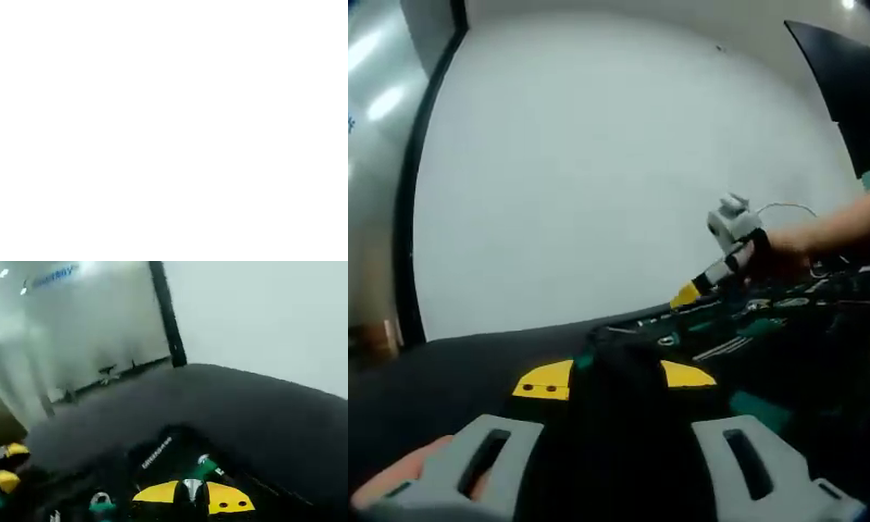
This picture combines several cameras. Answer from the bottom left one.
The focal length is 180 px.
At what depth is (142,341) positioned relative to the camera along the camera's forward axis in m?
0.728

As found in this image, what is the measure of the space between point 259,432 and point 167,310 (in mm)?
648

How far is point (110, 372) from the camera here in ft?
2.306

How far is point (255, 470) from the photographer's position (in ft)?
0.456

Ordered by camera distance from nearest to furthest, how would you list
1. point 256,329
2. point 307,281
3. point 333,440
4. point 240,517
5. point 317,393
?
point 240,517
point 333,440
point 307,281
point 317,393
point 256,329

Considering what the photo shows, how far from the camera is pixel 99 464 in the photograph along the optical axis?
0.634 ft

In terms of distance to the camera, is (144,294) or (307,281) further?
(144,294)

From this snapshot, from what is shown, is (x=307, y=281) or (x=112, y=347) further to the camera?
(x=112, y=347)

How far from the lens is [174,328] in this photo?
72.5 cm

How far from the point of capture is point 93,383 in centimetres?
68.4

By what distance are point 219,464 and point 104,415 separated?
34.1 centimetres

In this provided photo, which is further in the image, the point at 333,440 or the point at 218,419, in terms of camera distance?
the point at 218,419

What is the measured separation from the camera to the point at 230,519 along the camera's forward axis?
0.062 metres

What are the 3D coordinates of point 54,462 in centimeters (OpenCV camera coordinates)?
(-22.7, 12.6, 26.8)

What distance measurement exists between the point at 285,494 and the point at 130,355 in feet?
2.327

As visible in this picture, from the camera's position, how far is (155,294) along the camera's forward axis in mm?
693

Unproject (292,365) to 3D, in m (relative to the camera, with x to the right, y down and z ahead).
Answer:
(0.253, -0.060, 0.330)

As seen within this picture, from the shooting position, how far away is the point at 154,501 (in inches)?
3.15

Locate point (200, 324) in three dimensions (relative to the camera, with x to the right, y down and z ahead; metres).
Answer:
(0.086, -0.227, 0.585)

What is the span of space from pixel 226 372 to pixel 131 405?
27.1cm

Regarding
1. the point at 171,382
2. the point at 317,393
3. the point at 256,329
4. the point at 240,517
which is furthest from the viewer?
the point at 171,382

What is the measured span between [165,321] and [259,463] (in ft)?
2.285

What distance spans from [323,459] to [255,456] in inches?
2.85
